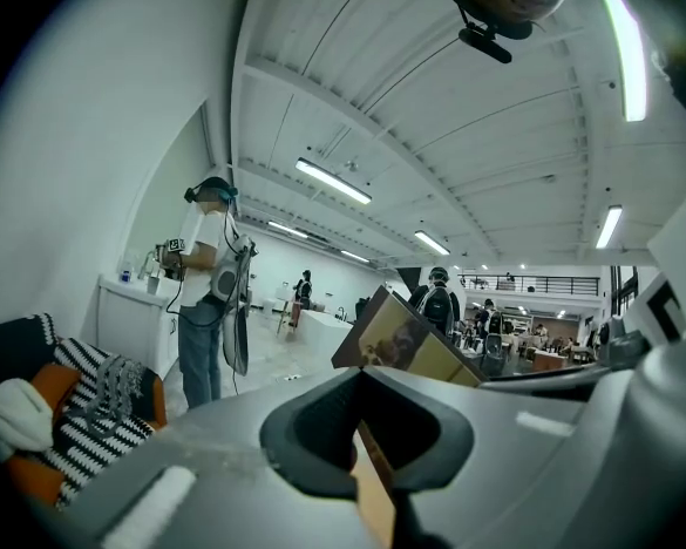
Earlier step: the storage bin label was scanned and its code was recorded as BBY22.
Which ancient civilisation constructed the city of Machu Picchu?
The Inca civilisation

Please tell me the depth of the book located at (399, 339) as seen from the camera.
About 0.20 m.

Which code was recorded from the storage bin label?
BBY22

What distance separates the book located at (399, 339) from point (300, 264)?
About 4.85 m.

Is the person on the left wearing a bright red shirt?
No, the shirt is white.

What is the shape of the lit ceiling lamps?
Long and rectangular

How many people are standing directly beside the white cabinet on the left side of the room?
There is one person standing beside the white cabinet.

